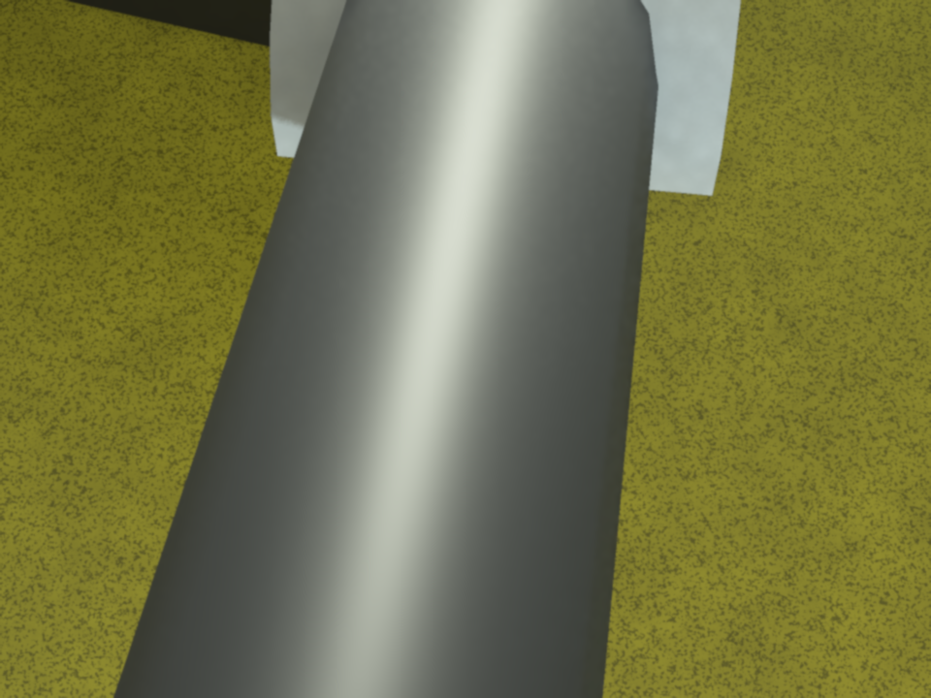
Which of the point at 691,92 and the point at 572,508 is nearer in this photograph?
the point at 572,508

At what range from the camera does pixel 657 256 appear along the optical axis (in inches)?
76.85

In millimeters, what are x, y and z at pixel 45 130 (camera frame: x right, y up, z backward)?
(-347, 181, -2013)

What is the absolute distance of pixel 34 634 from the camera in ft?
5.72

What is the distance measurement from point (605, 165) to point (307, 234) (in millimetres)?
54

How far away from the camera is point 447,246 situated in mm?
333

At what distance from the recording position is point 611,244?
36.1 centimetres

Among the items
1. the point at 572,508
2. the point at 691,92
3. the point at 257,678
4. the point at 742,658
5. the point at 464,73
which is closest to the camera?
the point at 257,678

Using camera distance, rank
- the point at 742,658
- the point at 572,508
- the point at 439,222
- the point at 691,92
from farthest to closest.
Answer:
1. the point at 742,658
2. the point at 691,92
3. the point at 439,222
4. the point at 572,508

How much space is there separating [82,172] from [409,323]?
1.70 metres

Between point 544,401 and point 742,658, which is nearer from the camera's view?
point 544,401

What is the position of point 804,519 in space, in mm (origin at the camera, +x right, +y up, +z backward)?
(252, -127, -1814)

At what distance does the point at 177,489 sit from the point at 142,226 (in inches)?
9.90

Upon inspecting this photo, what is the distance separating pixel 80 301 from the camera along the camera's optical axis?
6.277 ft

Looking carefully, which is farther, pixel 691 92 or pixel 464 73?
pixel 691 92

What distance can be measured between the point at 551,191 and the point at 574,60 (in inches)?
1.64

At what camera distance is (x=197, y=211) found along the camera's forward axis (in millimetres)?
1967

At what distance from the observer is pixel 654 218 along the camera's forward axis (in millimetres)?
1974

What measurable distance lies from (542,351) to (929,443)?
1572 millimetres

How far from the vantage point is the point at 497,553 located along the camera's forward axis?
0.939ft

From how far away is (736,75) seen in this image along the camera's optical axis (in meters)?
2.06

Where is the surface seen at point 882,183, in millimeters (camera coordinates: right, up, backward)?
(342, 136, -2000)

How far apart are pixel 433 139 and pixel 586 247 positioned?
28 mm
